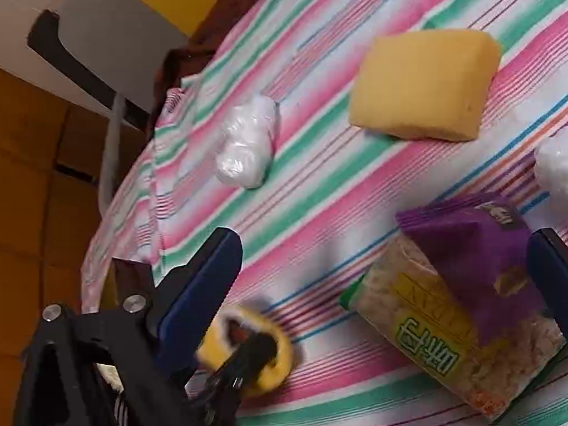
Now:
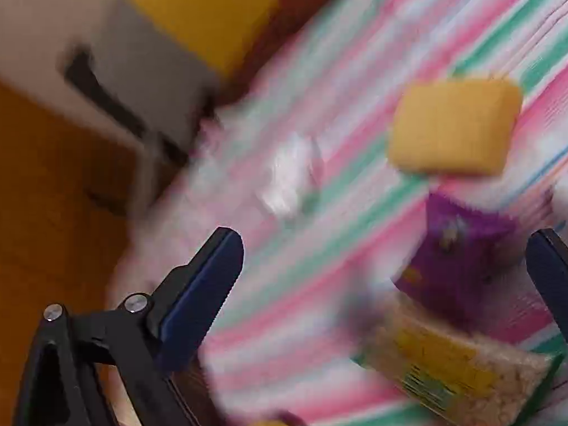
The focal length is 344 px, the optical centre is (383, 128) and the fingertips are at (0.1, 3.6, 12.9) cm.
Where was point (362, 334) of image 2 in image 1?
[329, 305]
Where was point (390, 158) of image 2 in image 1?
[353, 114]
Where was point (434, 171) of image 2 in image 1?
[401, 129]
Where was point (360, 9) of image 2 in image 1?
out of view
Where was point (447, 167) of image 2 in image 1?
[416, 124]
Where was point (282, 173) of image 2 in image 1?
[241, 134]
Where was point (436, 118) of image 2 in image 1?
[405, 72]
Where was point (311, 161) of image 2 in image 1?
[271, 120]
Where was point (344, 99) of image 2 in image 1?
[308, 55]
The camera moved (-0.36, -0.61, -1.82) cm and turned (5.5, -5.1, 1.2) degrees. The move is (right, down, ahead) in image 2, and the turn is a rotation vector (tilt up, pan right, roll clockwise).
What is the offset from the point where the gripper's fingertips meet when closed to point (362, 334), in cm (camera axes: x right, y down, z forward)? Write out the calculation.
Match in image 1: (329, 305)
Lens distortion: too large to triangulate
Depth by eye ~ 19.2 cm
Right of the camera ~ -1.3 cm
Down from the camera ~ 13.2 cm
From the fingertips = (right, down, depth) - fingertips = (-1.3, 13.2, 19.2) - (0.1, 3.6, 12.9) = (-1.4, 9.6, 6.3) cm
Between the fingers? no
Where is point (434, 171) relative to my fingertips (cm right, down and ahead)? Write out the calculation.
Match in image 1: (401, 129)
Lens distortion: small
With the camera's turn undone = (401, 129) rotated by (-5.5, 5.1, -1.2) degrees = (432, 162)
Parallax in y = 162 - 171 = -9 px, too small to triangulate
Depth by eye ~ 18.8 cm
Right of the camera = (x - centre x) * depth / focal length = (434 - 383) * 18.8 / 344 = 2.8 cm
Down from the camera = (y - centre y) * depth / focal length = (171 - 128) * 18.8 / 344 = 2.4 cm
From the fingertips = (right, down, depth) - fingertips = (2.8, 2.4, 18.8) - (0.1, 3.6, 12.9) = (2.7, -1.2, 5.9) cm
Between the fingers? no
